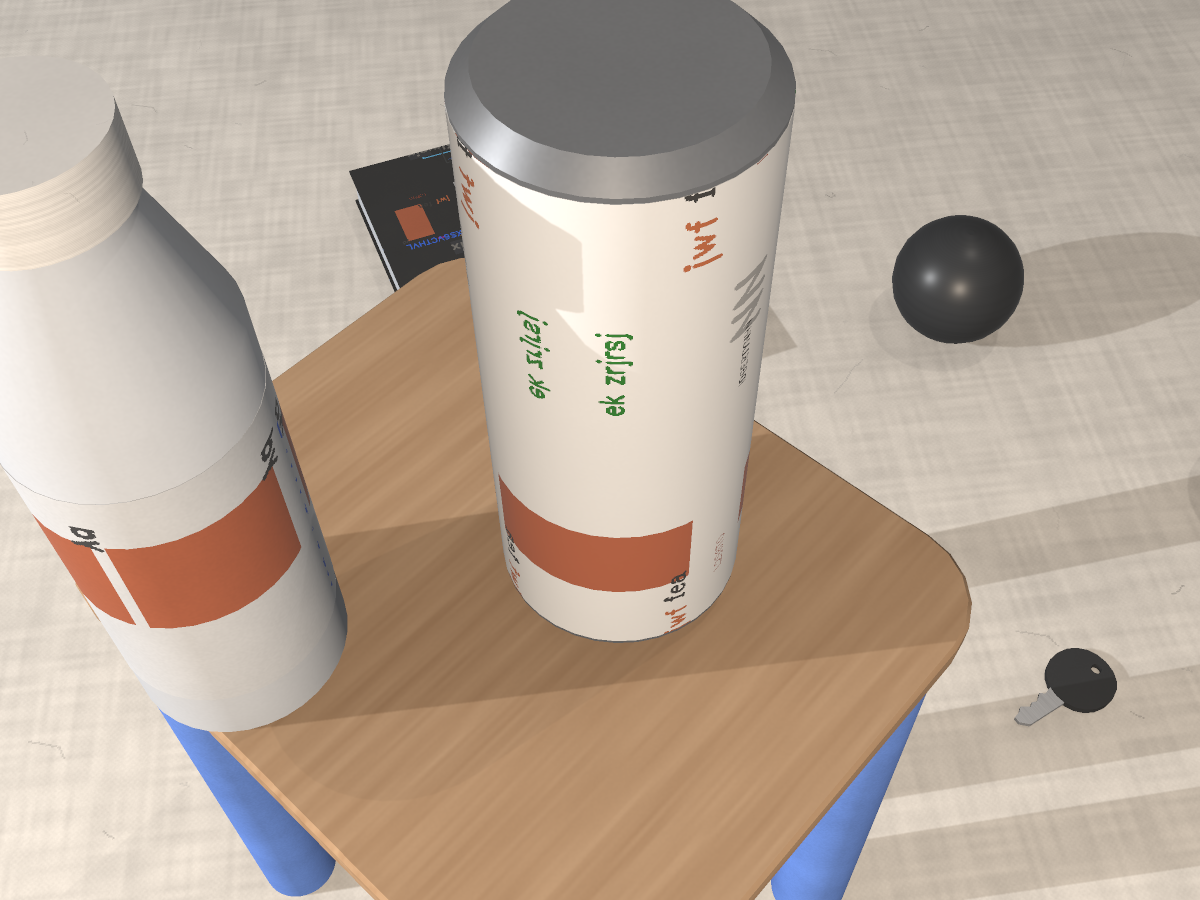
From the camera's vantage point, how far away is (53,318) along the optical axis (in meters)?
0.183

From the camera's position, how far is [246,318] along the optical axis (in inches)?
8.29

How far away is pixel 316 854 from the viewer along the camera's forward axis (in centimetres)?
43.8

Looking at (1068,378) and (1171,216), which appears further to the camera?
(1171,216)

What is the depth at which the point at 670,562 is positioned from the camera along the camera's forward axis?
25.7 cm

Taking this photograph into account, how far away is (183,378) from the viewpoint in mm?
197

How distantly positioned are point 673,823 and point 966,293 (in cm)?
36.6

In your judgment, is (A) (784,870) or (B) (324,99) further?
(B) (324,99)

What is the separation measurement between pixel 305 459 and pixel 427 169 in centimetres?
36.8

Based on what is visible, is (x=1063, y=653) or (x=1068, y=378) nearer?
(x=1063, y=653)

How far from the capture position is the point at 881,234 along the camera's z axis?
2.134 ft

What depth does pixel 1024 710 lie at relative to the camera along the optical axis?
48.9 centimetres

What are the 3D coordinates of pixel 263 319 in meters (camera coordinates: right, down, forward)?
(-0.161, -0.063, 0.620)

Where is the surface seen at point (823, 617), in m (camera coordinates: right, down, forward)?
(0.050, 0.037, 0.287)

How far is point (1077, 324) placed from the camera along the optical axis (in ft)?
2.007

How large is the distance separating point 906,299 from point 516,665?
1.169 feet

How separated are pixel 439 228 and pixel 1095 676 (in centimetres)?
35.6

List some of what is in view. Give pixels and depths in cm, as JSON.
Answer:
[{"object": "ball", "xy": [958, 279], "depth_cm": 56.2}, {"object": "bottle", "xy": [150, 421], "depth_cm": 19.6}]
